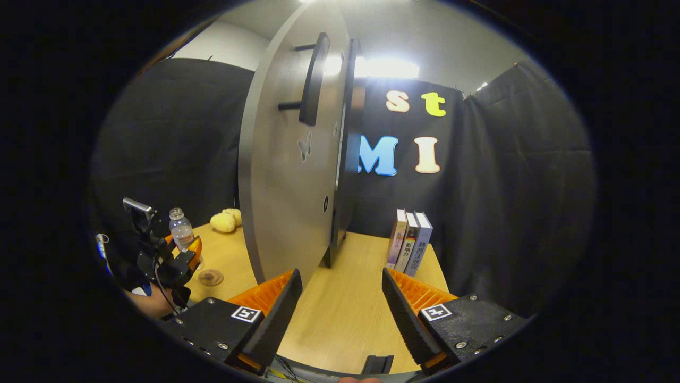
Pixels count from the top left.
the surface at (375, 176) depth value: 100.2 centimetres.
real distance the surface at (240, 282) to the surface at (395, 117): 128.8 centimetres.
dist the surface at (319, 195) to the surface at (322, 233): 13.2 centimetres.
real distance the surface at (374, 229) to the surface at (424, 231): 60.5 centimetres.
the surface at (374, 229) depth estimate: 100.3 centimetres.
